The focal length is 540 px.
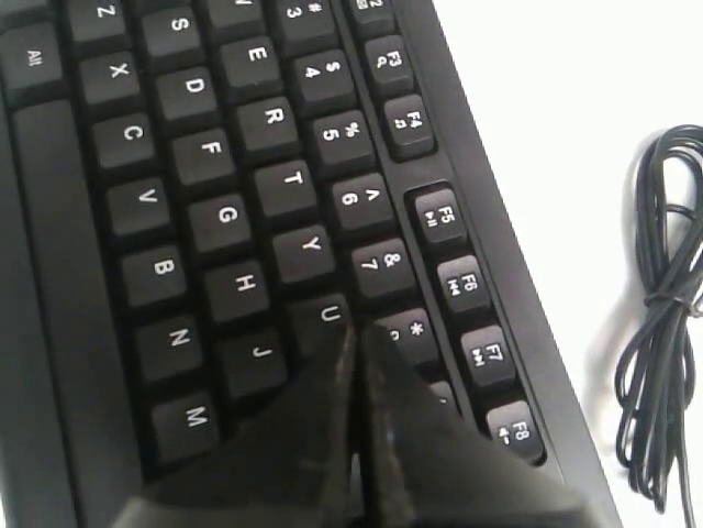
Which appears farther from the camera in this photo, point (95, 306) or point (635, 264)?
point (635, 264)

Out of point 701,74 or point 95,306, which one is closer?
point 95,306

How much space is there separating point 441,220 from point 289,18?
7.3 cm

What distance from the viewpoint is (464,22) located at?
183mm

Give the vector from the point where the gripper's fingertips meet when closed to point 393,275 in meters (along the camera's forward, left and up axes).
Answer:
(0.020, -0.010, 0.025)

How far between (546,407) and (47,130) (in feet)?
0.487

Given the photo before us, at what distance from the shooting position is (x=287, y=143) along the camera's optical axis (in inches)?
5.82

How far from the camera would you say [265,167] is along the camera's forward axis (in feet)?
0.485

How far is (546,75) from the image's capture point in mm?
182

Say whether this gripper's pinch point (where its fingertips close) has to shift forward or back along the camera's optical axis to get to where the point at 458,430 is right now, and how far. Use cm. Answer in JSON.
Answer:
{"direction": "back", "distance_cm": 4.6}

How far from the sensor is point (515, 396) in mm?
137

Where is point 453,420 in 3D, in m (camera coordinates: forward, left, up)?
(0.077, -0.015, -0.025)

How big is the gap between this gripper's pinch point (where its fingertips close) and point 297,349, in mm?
23

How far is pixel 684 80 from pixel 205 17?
158 mm

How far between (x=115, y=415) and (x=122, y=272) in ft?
0.114

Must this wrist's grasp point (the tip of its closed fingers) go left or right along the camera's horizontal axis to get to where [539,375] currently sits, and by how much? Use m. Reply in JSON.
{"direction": "right", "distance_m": 0.047}

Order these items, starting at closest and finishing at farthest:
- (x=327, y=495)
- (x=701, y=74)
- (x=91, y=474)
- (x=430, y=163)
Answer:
1. (x=327, y=495)
2. (x=91, y=474)
3. (x=430, y=163)
4. (x=701, y=74)

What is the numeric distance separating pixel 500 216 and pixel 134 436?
108 millimetres

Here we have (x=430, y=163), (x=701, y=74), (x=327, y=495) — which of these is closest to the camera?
(x=327, y=495)

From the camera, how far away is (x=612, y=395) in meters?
0.160

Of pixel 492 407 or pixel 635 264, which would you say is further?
pixel 635 264

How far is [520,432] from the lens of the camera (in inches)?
5.24

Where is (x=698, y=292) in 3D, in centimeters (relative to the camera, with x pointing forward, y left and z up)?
(16.7, -10.6, -1.5)

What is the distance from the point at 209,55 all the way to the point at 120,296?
0.231ft

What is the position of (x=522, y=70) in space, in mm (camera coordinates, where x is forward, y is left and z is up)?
(181, -57, 57)

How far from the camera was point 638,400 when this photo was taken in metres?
0.153

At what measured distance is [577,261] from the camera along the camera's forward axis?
169 millimetres
